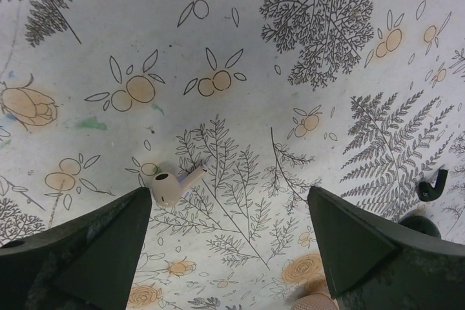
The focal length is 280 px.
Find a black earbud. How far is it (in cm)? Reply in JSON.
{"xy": [430, 193], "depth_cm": 22.7}
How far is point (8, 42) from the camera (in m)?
0.10
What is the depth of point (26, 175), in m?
0.13
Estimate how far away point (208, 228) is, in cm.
18.5
